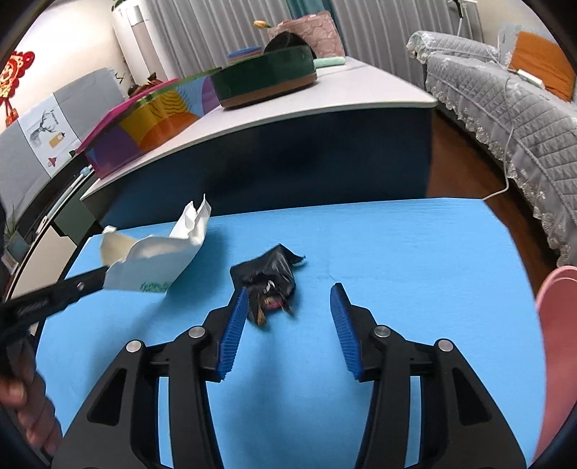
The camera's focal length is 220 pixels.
the point at (427, 206) depth from viewpoint	18.5 centimetres
the wrapper near (268, 279) depth	15.5 centimetres
the point at (320, 214) depth estimate	21.8 centimetres
